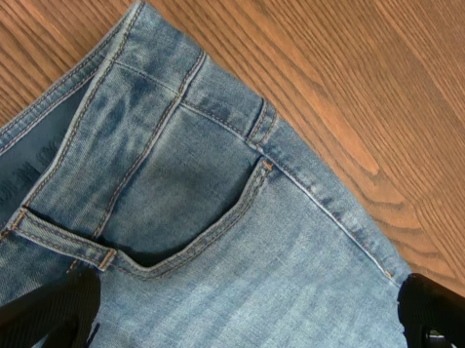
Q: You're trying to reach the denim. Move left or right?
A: left
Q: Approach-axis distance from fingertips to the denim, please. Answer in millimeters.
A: 108
